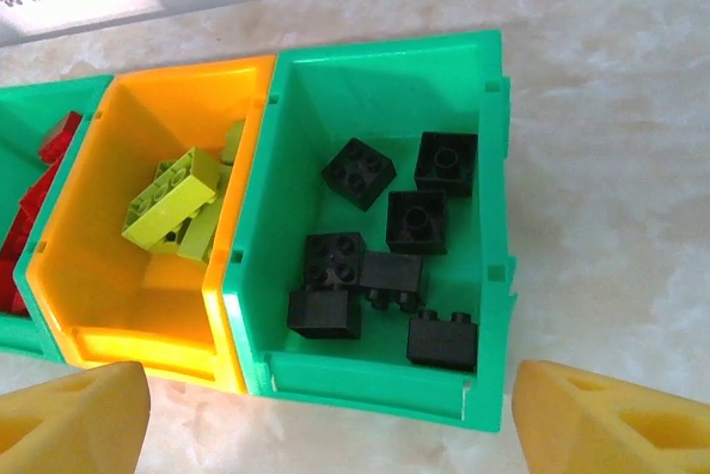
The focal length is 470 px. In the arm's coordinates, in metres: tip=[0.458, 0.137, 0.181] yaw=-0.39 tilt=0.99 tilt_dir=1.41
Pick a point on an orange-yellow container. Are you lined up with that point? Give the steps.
Orange-yellow container: pixel (163, 323)
Where the gripper would land, going straight down: (438, 432)
Offset right in the picture: about -0.166 m
Offset up in the picture: about 0.066 m
Picture right, in the arm's axes = (cos(yaw), sin(yaw)) = (cos(-0.39), sin(-0.39)) = (0.925, -0.380)
Picture up, in the arm's axes = (-sin(yaw), cos(yaw)) = (0.380, 0.925)
Move = offset right * picture right + offset up * picture up = -0.166 * (0.925, -0.380) + 0.066 * (0.380, 0.925) = (-0.128, 0.124) m
New position = tip + move = (0.458, 0.137) + (-0.128, 0.124) = (0.330, 0.261) m
Length of the move = sqrt((-0.128)^2 + 0.124^2) = 0.178 m
Lined up (within 0.02 m)? 0.178 >= 0.02, so no
